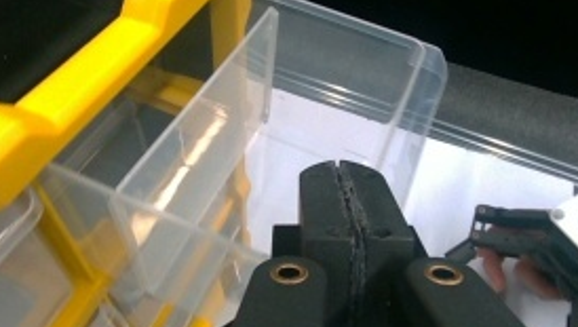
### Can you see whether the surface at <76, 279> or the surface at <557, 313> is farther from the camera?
the surface at <557, 313>

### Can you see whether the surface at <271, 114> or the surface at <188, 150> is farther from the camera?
the surface at <271, 114>

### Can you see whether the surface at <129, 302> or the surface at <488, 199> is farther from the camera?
the surface at <488, 199>

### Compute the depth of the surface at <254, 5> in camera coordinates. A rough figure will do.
21 cm

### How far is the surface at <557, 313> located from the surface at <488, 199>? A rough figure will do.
13 cm

